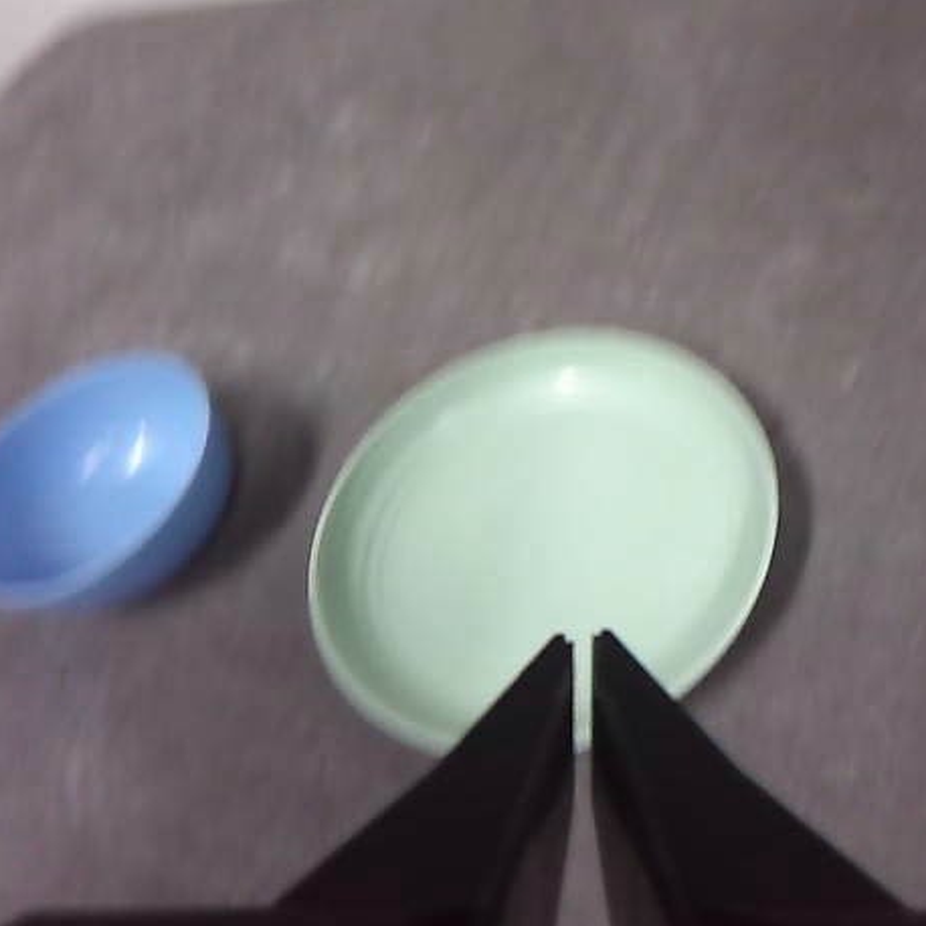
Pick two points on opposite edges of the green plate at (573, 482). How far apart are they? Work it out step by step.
Physical size ≈ 20.1 cm
Edge pixels: (312, 546), (775, 532)
Size in pixels = √((775 - 312)² + (546 - 532)²) = 463 px
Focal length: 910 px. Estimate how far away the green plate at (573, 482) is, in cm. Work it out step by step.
Distance = focal length · physical size / size in pixels = 910 · 20.1 / 463 = 39.5 cm
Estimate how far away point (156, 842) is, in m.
0.365
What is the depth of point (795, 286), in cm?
45.2
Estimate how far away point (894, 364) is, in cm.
41.0
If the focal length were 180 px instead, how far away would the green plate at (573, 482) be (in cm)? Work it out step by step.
Distance = focal length · physical size / size in pixels = 180 · 20.1 / 463 = 7.8 cm
